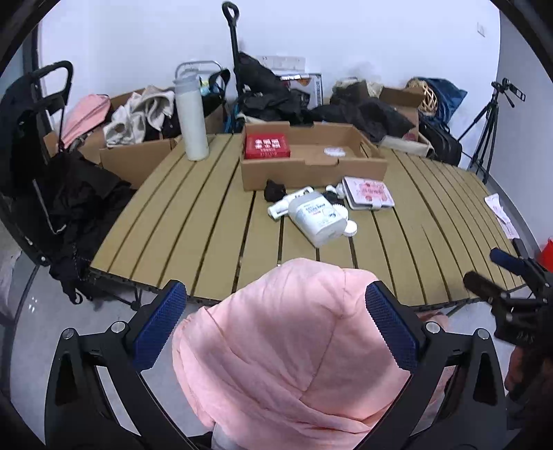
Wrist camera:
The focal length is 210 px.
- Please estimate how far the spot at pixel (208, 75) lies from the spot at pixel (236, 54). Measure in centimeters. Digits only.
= 32.3
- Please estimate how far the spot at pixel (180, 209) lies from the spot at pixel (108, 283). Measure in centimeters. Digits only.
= 56.2
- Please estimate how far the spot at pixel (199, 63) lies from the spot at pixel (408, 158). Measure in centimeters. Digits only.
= 108.3
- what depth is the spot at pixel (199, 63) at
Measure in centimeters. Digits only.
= 85.7
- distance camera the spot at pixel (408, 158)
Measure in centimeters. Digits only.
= 57.3
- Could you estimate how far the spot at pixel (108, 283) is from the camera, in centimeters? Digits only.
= 60.0
